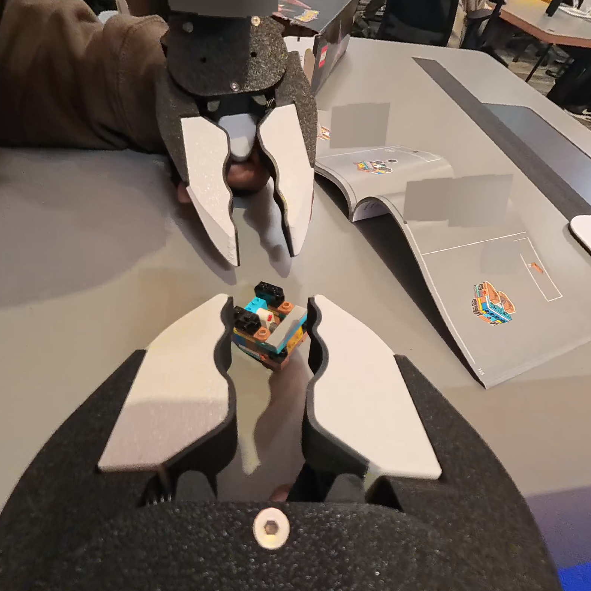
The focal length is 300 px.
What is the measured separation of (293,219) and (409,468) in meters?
0.158

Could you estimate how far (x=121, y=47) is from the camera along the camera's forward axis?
0.238 m

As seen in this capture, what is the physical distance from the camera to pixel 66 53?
25.0 centimetres

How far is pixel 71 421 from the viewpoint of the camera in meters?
0.064

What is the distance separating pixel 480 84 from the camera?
57.5 cm

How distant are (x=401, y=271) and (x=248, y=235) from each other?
129mm

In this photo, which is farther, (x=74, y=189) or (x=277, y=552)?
(x=74, y=189)

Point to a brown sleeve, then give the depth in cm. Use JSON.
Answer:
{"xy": [48, 74], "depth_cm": 25.2}

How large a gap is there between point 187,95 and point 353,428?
20.8cm

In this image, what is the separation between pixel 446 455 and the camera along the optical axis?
0.067 metres

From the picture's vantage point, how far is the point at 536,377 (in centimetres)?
21.2

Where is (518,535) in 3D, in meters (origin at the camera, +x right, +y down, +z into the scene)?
(0.039, 0.043, 0.054)

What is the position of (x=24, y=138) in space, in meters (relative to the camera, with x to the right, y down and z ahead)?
(-0.249, -0.142, 0.268)

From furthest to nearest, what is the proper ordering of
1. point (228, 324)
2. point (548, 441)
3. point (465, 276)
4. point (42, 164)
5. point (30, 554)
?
point (42, 164) → point (465, 276) → point (548, 441) → point (228, 324) → point (30, 554)

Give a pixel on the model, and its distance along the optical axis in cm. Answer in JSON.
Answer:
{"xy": [268, 327], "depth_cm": 17.2}

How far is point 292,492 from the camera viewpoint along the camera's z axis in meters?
0.143

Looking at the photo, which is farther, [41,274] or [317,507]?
[41,274]

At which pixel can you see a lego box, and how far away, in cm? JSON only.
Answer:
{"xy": [324, 20], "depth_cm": 40.4}

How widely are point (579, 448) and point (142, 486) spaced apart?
241mm

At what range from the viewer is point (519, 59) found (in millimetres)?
4132
